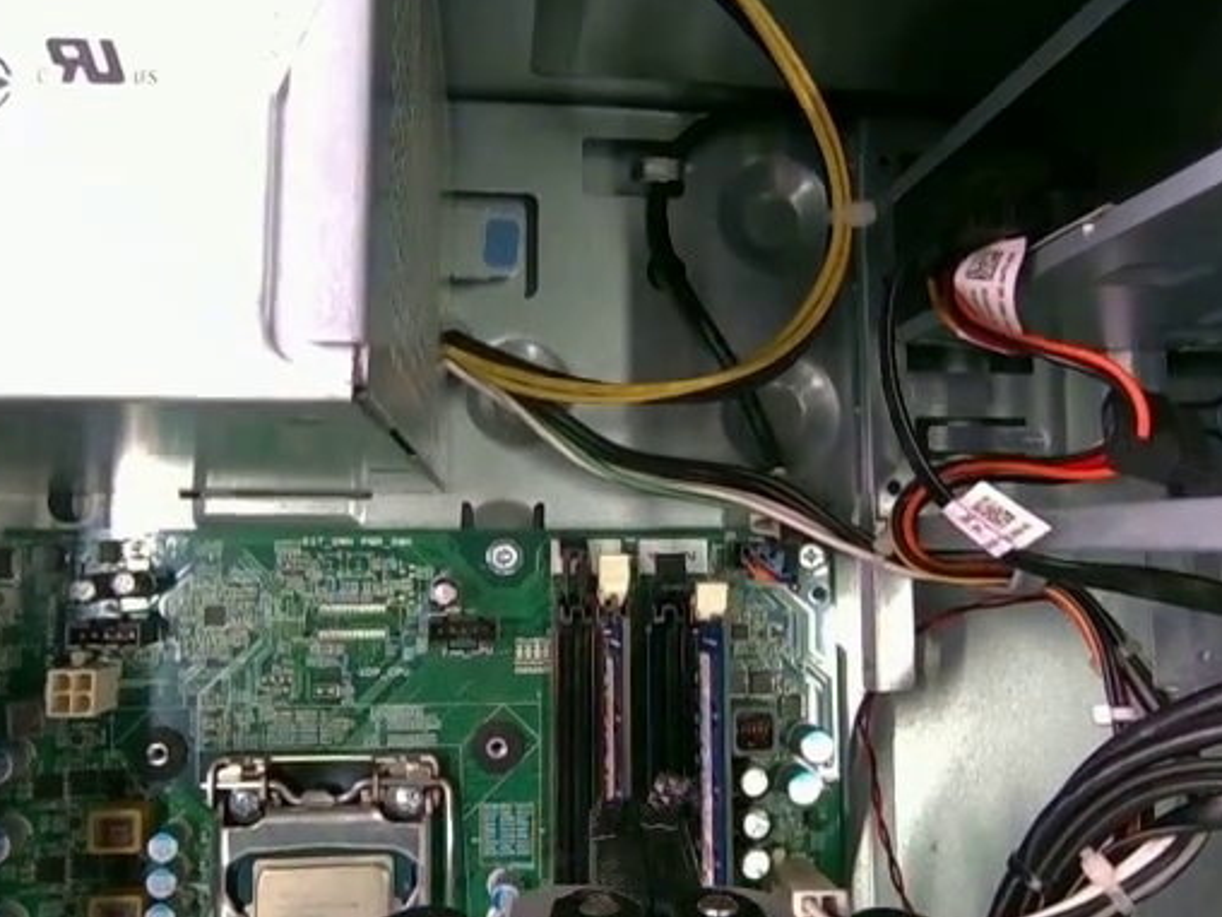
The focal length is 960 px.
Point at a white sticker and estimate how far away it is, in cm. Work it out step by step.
Pixel: (985, 513)
Edge pixels: (966, 497), (1026, 545)
Span in the image = √((1026 − 966)² + (545 − 497)²) = 77 px
Physical span ≈ 1.3 cm
Distance = focal length × physical span ÷ span in the image = 960 × 1.3 ÷ 77 = 16.2 cm
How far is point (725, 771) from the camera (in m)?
0.205
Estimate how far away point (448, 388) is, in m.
0.232
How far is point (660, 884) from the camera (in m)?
0.122
